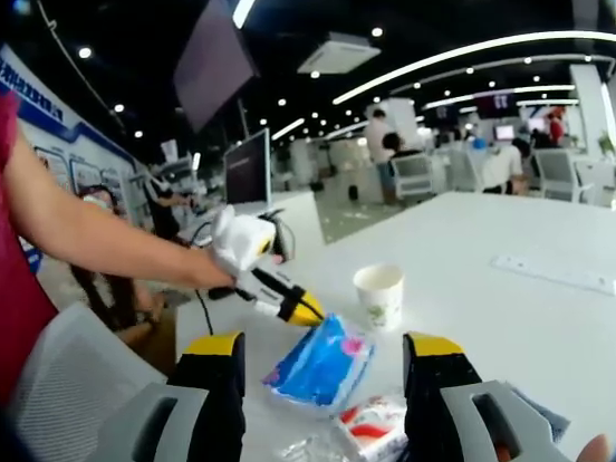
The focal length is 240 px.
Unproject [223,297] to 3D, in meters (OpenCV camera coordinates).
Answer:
(-0.204, 0.159, 0.530)

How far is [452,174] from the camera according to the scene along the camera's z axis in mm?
2593

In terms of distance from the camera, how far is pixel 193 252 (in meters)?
0.300

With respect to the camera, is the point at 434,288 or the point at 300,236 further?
the point at 300,236

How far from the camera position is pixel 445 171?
2.837m

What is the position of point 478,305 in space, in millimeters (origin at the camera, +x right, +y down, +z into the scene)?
(260, 115, 283)

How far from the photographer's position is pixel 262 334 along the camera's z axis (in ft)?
1.210

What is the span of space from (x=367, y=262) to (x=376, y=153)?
308.4 centimetres

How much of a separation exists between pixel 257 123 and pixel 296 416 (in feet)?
17.217

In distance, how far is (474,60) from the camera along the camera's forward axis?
2829 millimetres

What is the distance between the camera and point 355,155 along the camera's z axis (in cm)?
472.3

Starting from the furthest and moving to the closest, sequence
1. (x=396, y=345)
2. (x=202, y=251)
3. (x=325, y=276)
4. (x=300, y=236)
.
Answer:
(x=300, y=236) → (x=325, y=276) → (x=202, y=251) → (x=396, y=345)

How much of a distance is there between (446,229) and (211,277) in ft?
2.000

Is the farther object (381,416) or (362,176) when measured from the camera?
(362,176)

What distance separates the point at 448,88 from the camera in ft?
12.187

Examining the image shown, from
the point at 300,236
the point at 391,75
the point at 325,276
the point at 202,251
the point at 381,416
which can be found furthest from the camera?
the point at 391,75

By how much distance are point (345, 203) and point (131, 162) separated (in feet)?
15.850

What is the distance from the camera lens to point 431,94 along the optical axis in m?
4.008

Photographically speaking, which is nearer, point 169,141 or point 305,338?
point 305,338

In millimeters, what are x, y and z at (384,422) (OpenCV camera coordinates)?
(57, 150, 133)

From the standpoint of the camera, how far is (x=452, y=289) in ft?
1.134

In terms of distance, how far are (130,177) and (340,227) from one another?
14.148ft

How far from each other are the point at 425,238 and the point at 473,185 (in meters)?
1.984
